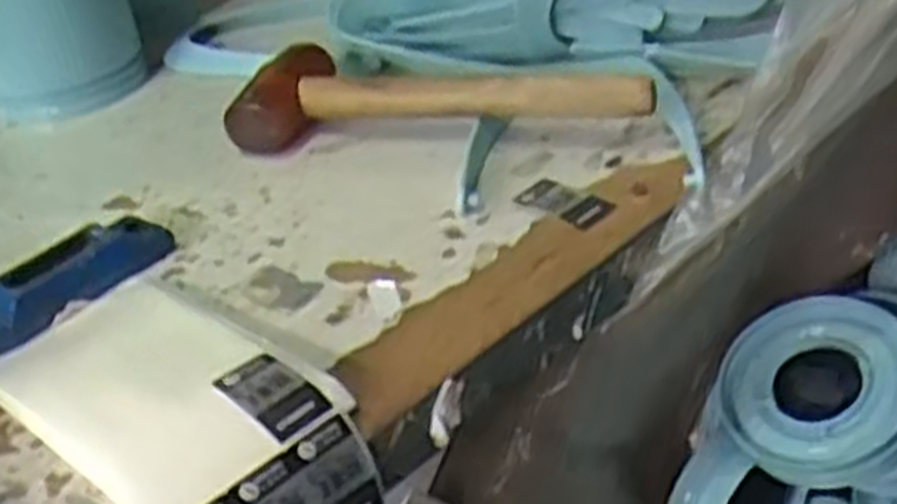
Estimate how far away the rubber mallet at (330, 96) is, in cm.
72.3
